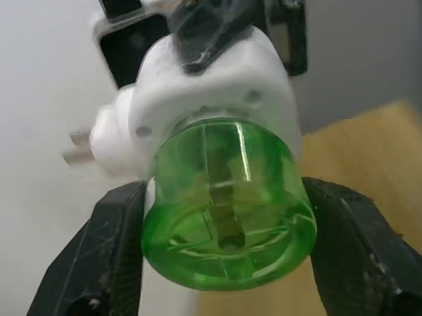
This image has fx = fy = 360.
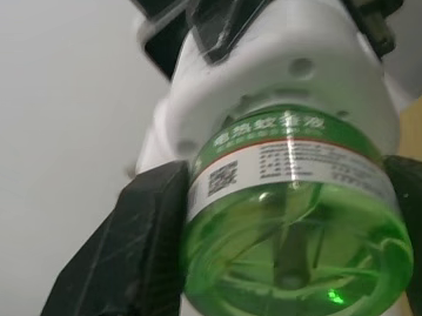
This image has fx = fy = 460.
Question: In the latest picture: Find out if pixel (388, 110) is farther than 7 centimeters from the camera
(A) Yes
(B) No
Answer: (A)

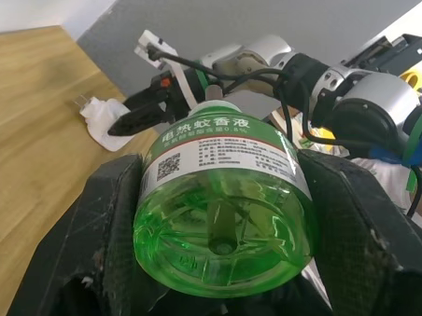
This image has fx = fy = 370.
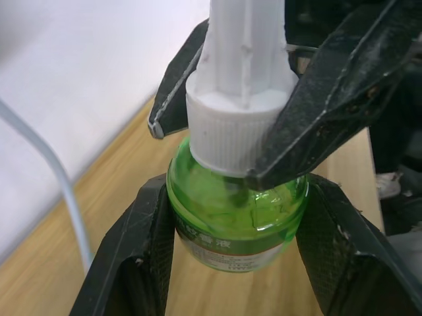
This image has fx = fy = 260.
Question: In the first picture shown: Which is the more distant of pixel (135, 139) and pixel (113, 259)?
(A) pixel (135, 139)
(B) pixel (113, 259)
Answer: (A)

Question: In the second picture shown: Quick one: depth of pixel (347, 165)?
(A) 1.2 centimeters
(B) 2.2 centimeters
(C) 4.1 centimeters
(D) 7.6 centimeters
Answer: (D)

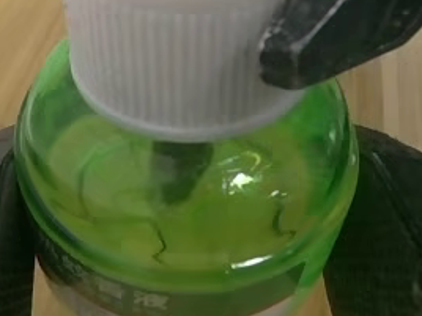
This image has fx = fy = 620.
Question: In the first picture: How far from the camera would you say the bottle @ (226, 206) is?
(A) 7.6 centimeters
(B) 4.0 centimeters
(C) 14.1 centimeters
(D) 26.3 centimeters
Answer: (A)

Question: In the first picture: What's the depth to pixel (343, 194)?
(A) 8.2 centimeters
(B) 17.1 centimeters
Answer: (A)

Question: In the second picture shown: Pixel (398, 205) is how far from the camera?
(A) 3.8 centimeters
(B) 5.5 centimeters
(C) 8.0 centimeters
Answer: (C)

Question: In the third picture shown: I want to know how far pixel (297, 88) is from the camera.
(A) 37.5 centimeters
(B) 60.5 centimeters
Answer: (A)

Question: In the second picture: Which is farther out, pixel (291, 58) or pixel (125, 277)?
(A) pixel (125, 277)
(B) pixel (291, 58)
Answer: (B)

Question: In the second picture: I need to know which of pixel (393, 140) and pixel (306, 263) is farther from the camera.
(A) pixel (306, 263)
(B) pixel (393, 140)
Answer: (B)

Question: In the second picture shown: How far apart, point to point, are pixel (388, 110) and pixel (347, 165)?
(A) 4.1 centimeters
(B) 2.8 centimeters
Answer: (A)

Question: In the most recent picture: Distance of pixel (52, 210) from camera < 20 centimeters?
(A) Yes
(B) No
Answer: (A)

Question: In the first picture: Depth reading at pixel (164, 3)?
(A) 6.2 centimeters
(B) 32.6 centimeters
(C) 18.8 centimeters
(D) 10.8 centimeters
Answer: (C)

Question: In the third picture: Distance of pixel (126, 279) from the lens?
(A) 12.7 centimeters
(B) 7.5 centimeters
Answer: (B)

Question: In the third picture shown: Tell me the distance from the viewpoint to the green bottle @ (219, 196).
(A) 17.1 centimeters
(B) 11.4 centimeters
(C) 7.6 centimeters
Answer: (C)

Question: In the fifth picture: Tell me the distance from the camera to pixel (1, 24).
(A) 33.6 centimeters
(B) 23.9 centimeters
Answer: (A)

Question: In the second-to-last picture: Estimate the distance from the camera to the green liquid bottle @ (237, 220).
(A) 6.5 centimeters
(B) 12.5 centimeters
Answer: (A)

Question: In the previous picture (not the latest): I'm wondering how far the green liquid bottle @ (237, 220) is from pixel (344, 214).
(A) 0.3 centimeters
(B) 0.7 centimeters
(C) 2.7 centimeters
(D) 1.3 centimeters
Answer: (C)

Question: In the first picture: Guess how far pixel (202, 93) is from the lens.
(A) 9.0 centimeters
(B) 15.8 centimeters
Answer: (A)

